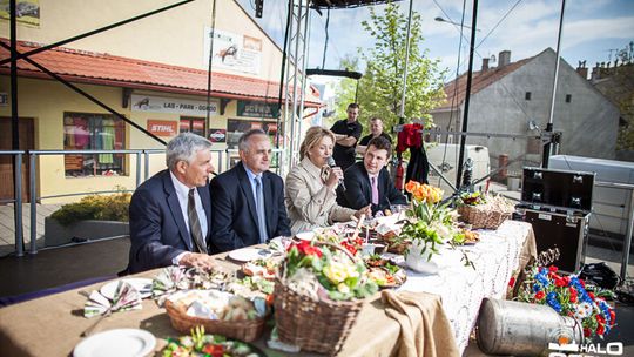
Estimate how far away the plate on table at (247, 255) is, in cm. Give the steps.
Edge pixels: (227, 258), (271, 251)
True size ≈ 23.6 cm
Apparent size = √((271 − 227)² + (258 − 251)²) = 45 px
Focal length ≈ 400 px
Depth = focal length × true size ÷ apparent size = 400 × 23.6 ÷ 45 = 209.8 cm
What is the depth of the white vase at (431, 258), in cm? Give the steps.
Edge pixels: (405, 254), (457, 262)
True size ≈ 27.0 cm
Apparent size = √((457 − 405)² + (262 − 254)²) = 53 px
Depth = focal length × true size ÷ apparent size = 400 × 27.0 ÷ 53 = 203.8 cm
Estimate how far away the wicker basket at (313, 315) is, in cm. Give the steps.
Edge pixels: (274, 288), (362, 309)
True size ≈ 24.9 cm
Apparent size = √((362 − 274)² + (309 − 288)²) = 90 px
Depth = focal length × true size ÷ apparent size = 400 × 24.9 ÷ 90 = 110.7 cm
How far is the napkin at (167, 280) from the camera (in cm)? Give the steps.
Edge pixels: (151, 286), (186, 273)
True size ≈ 14.4 cm
Apparent size = √((186 − 151)² + (286 − 273)²) = 37 px
Depth = focal length × true size ÷ apparent size = 400 × 14.4 ÷ 37 = 155.7 cm
